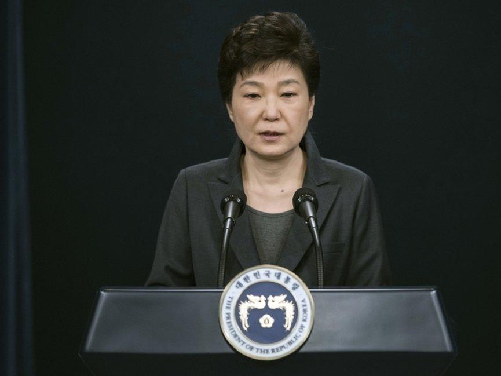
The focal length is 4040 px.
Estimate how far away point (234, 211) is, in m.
5.614
